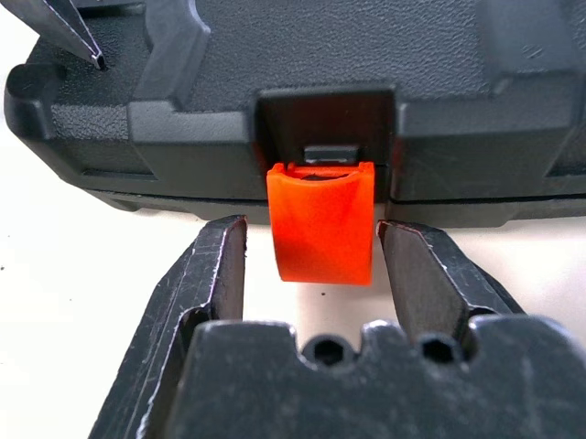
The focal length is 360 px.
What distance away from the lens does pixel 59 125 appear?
0.113 meters

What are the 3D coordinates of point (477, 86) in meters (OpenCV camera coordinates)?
(0.042, -0.029, 0.080)

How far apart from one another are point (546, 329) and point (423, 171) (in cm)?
4.5

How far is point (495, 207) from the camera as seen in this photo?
0.105 meters

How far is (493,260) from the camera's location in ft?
0.406

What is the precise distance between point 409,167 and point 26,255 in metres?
0.161

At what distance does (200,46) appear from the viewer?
0.335 feet

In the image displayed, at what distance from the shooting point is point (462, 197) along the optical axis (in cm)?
10.1

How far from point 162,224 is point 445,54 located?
0.376 ft

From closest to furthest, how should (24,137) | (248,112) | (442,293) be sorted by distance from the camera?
(442,293) → (248,112) → (24,137)

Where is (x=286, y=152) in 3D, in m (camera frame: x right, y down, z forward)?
(-0.001, -0.019, 0.104)

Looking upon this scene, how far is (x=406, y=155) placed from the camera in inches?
3.47

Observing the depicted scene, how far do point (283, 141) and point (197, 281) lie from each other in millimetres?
49

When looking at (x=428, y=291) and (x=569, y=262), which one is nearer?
(x=428, y=291)

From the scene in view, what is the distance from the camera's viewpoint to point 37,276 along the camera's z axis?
0.149 metres

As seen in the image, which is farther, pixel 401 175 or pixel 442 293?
pixel 401 175

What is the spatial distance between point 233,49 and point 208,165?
32mm

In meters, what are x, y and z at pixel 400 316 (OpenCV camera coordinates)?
(0.030, 0.026, 0.096)

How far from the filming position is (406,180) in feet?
0.319

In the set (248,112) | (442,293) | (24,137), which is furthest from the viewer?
(24,137)

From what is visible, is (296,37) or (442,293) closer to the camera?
(442,293)

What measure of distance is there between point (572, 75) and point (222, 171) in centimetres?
8.6

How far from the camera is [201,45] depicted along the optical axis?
0.102 m
